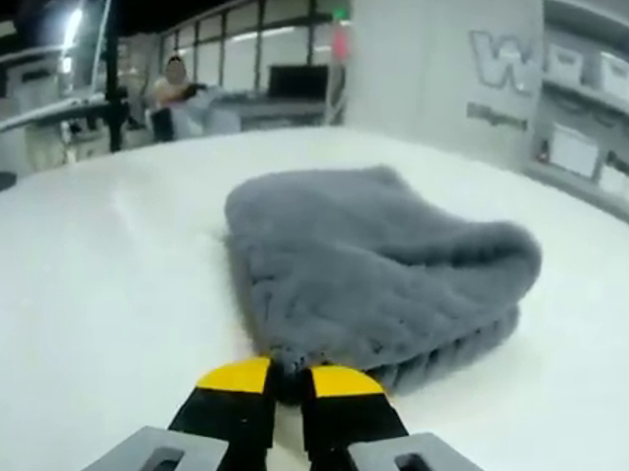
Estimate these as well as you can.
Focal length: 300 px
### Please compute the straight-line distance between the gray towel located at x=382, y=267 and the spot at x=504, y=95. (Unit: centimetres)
I get 252.3 centimetres.

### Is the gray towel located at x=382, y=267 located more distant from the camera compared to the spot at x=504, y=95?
no

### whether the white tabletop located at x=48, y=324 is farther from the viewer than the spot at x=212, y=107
no

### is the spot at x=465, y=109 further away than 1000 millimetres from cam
yes

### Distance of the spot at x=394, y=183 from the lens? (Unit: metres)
The camera is 0.257 metres from the spot at x=394, y=183.

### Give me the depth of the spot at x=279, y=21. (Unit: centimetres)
Looks like 344.1 centimetres.

